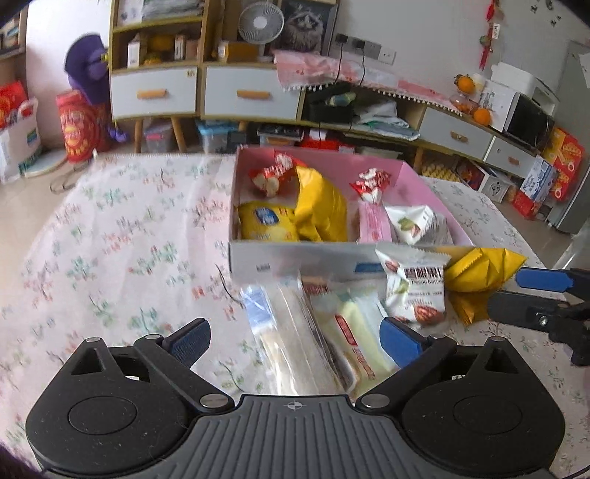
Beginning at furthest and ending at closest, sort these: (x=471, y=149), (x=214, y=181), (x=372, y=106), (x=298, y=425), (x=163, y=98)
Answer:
(x=471, y=149) → (x=372, y=106) → (x=163, y=98) → (x=214, y=181) → (x=298, y=425)

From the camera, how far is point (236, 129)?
3.326ft

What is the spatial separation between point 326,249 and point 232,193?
0.107m

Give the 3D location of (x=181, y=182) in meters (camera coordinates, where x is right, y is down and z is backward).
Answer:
(-0.155, -0.098, -0.340)

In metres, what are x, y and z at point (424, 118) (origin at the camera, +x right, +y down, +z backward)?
(0.568, -0.602, -1.019)

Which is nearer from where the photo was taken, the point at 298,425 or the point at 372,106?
the point at 298,425

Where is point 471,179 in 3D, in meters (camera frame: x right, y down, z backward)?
(1.042, -0.447, -1.353)

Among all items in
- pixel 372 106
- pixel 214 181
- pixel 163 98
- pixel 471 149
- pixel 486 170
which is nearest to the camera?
pixel 214 181

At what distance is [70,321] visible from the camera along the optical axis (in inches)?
6.74

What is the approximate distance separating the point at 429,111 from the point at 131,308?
126.8cm

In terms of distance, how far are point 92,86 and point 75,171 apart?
38.2cm

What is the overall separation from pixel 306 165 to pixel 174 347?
0.293 metres

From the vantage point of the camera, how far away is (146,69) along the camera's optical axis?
0.734 meters

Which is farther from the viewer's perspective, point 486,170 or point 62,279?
point 486,170

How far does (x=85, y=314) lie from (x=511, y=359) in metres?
0.279

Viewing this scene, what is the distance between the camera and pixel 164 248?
252 mm

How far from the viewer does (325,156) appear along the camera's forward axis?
0.368 meters

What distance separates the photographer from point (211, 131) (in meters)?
0.996

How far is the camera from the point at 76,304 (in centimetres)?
18.5

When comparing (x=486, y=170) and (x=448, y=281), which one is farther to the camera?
(x=486, y=170)

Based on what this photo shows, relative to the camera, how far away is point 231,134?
37.01 inches

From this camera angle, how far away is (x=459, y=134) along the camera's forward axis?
1.076m

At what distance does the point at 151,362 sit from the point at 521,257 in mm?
339
